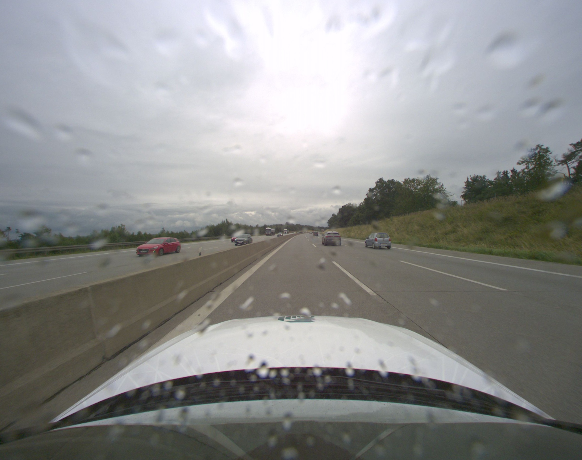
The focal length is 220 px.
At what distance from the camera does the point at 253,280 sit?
23.3ft

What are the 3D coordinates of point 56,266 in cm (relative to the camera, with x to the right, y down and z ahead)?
(-1369, 209, 1329)

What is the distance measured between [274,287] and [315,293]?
49.6 inches

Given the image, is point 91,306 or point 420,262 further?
point 420,262

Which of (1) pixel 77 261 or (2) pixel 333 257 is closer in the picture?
(2) pixel 333 257

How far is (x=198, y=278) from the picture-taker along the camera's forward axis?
5.53m

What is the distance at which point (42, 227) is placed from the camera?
6171 centimetres

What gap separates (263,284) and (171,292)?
2717mm

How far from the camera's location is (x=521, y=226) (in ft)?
59.1

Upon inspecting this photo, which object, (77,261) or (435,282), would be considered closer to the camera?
(435,282)

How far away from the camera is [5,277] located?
32.7 feet

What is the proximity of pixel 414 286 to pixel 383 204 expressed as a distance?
77011 mm

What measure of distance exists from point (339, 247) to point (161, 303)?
1869 cm

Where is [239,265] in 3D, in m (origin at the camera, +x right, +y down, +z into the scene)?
(-2.06, 1.40, 8.94)

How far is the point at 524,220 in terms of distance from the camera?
1778 centimetres

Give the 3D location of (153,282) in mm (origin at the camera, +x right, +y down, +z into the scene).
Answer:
(-2332, 884, 3826)

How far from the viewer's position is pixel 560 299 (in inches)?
191

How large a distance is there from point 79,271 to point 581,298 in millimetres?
18167

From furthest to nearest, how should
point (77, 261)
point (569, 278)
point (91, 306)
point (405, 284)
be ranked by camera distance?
point (77, 261)
point (569, 278)
point (405, 284)
point (91, 306)

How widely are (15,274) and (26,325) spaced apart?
45.1ft

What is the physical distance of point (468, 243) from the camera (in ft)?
69.6

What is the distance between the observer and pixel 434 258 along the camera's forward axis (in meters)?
12.2

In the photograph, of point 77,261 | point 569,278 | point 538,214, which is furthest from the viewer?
point 538,214
